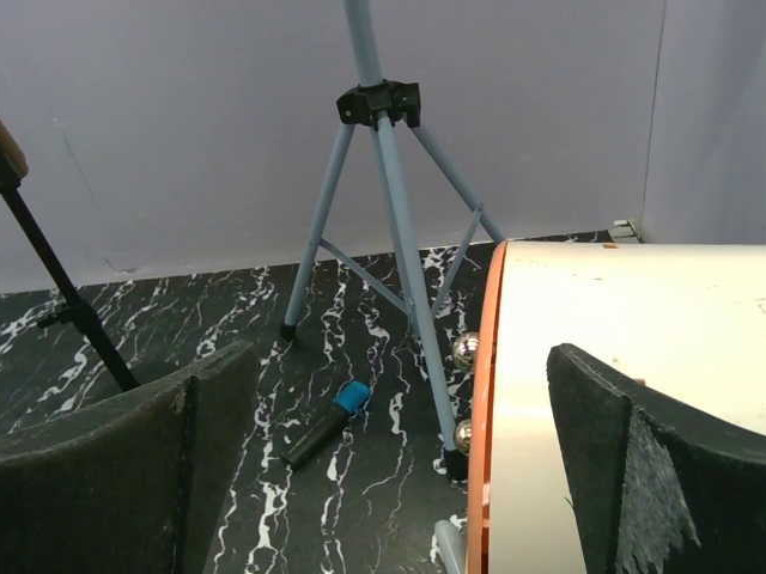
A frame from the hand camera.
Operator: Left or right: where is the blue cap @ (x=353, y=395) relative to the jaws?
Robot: left
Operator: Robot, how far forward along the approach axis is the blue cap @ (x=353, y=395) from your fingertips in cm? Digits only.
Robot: 17.8
